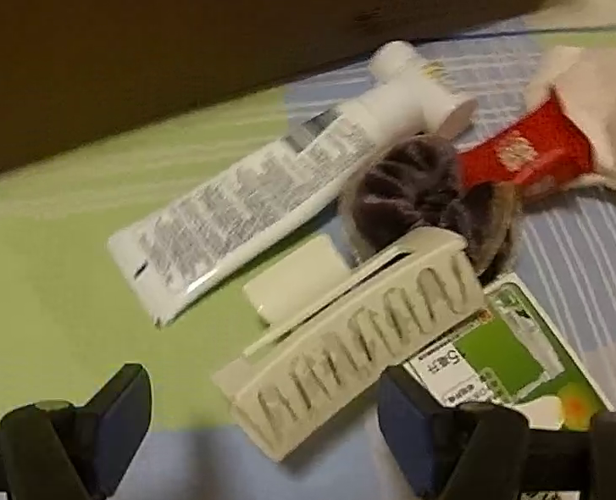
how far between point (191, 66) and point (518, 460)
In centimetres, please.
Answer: About 22.1 cm
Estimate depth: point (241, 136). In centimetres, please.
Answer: About 27.9 cm
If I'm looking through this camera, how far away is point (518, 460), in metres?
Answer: About 0.085 m
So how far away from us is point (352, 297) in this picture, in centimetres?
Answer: About 18.4 cm
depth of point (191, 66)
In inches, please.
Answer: About 10.2 in
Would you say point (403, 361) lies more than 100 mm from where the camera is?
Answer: Yes
